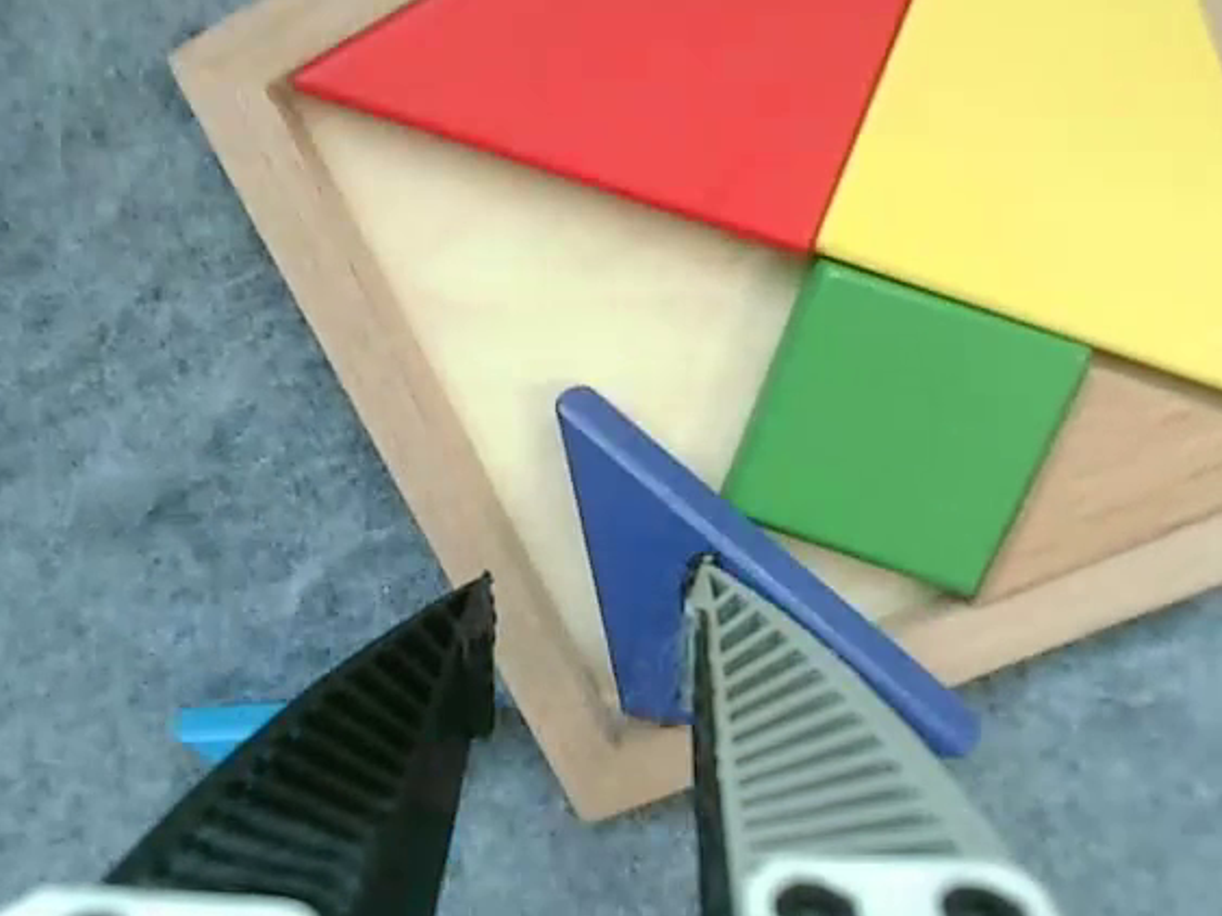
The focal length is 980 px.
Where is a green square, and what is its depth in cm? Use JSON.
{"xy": [906, 422], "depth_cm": 12.4}
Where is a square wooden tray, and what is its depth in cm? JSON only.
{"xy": [300, 226], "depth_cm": 12.7}
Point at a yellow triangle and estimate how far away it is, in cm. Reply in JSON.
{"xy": [1047, 120], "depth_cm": 11.4}
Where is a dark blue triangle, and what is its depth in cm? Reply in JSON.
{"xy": [634, 519], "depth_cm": 13.0}
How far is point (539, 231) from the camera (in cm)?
13.0
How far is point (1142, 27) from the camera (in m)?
0.111
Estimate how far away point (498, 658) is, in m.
0.139
